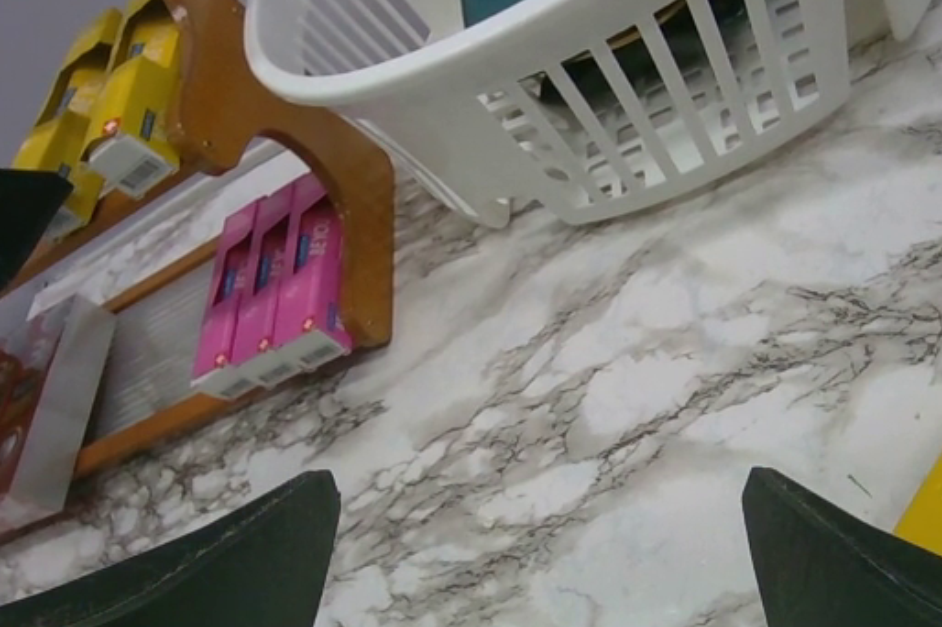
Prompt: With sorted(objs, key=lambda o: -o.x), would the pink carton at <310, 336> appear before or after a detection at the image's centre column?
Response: after

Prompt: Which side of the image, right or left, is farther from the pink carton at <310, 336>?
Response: right

